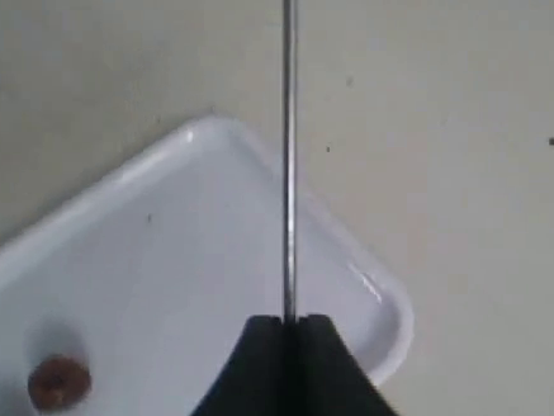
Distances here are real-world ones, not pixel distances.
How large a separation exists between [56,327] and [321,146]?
176 mm

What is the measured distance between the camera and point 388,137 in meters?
0.357

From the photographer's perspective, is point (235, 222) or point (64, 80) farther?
point (64, 80)

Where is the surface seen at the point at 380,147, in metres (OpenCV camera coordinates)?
(0.059, -0.034, 0.354)

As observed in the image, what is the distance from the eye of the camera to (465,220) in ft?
1.043

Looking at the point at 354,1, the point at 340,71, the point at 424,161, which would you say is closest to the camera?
the point at 424,161

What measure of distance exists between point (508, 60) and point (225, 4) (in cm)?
20.7

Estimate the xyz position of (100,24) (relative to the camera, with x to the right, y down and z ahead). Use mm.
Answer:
(-135, -140, 477)

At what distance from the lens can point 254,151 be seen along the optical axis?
0.364 meters

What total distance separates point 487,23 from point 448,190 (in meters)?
0.133

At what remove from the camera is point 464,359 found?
0.916ft

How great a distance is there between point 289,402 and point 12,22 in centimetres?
48.8

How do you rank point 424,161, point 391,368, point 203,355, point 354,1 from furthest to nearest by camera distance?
1. point 354,1
2. point 424,161
3. point 203,355
4. point 391,368

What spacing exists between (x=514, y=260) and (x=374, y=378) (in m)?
0.090

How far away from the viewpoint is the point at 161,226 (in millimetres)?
356

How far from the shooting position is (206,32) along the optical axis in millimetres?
446

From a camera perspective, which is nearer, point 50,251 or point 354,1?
point 50,251

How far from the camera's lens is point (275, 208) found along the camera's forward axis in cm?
34.4

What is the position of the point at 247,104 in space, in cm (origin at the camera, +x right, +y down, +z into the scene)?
(-1.9, -6.6, 39.7)

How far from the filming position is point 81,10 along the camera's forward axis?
49.3cm

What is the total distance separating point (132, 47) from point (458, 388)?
323 mm

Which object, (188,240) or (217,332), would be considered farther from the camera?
(188,240)

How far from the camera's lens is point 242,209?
0.349 metres
